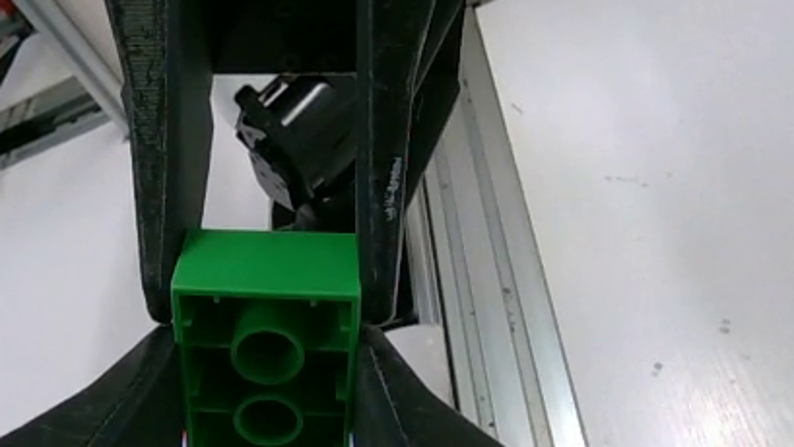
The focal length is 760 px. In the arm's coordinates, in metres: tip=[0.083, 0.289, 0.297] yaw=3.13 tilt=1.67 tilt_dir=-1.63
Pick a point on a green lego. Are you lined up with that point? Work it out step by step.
Green lego: pixel (266, 302)
Going straight down, the gripper lands at: (268, 341)
Gap right in the picture ≈ 0.008 m
Gap up in the picture ≈ -0.005 m (measured in the arm's xy plane; from this camera angle, the point appears above the landing spot)
Picture right, in the arm's axes = (cos(yaw), sin(yaw)) = (cos(3.13), sin(3.13)) = (-1.000, 0.012)
Picture up, in the arm's axes = (-sin(yaw), cos(yaw)) = (-0.012, -1.000)
Move = gap right × picture right + gap up × picture up = 0.008 × (-1.000, 0.012) + (-0.005) × (-0.012, -1.000) = (-0.008, 0.005) m
Target = tip + move = (0.083, 0.289) + (-0.008, 0.005) = (0.075, 0.294) m
Length of the move = √((-0.008)² + 0.005²) = 0.009 m
Lined up (within 0.02 m)? 0.009 < 0.02, so yes
